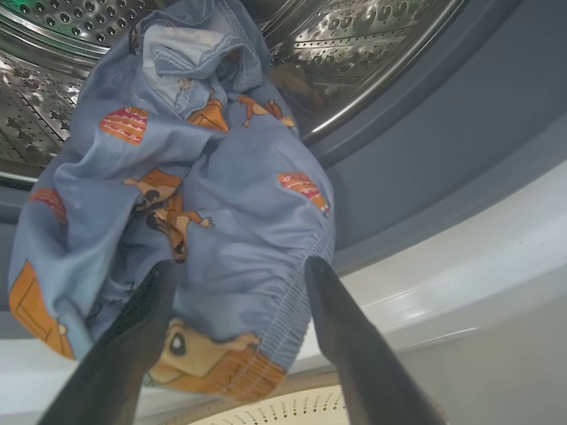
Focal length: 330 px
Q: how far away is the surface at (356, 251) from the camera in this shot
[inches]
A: ~6.1 in
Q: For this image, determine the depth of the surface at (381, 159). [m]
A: ~0.169 m
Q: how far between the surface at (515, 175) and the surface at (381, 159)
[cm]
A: ~5.9 cm
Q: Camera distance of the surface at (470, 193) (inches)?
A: ~5.1 in
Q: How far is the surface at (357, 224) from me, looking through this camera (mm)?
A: ~160 mm
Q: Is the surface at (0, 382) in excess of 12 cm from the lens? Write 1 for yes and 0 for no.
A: 1
